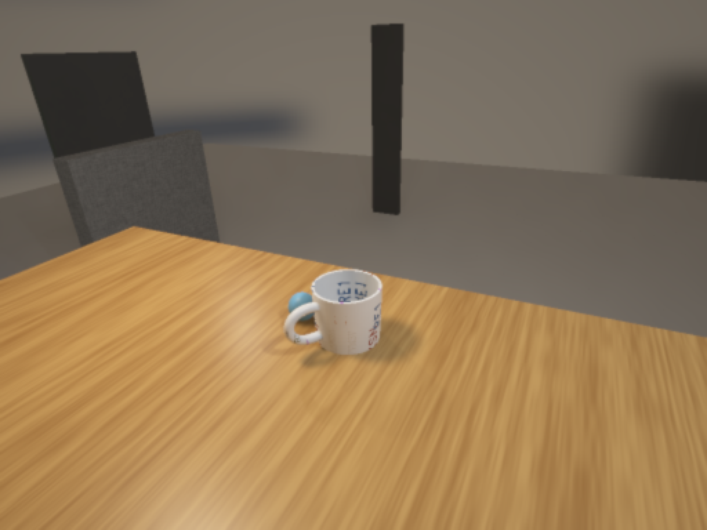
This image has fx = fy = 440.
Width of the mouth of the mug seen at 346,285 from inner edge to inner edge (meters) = 0.067
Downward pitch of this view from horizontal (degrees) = 26
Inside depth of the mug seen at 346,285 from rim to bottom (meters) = 0.054
